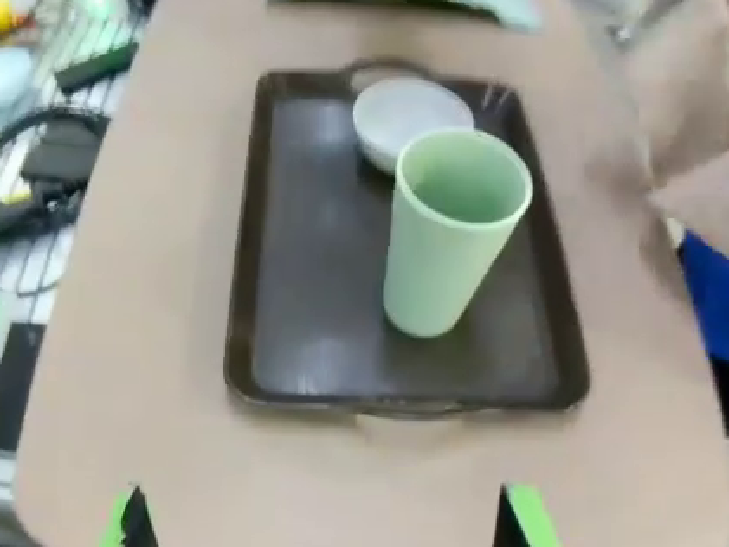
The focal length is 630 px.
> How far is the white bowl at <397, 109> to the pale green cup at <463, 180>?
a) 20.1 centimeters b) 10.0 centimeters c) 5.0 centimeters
a) 20.1 centimeters
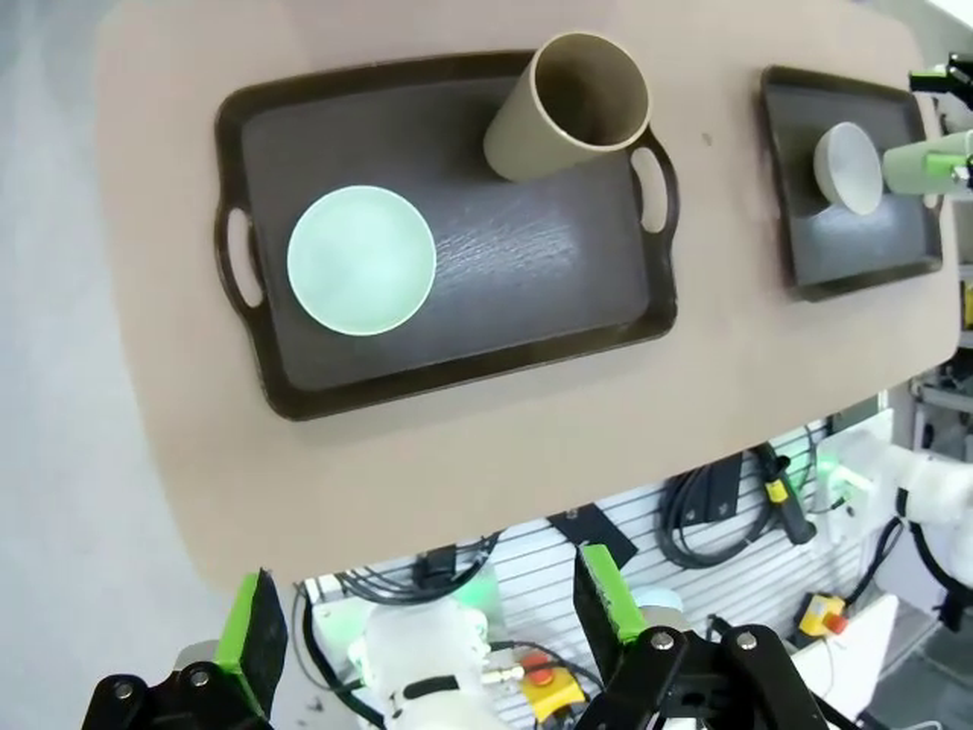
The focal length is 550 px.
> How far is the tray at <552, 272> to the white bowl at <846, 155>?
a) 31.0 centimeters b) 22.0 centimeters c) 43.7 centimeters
c) 43.7 centimeters
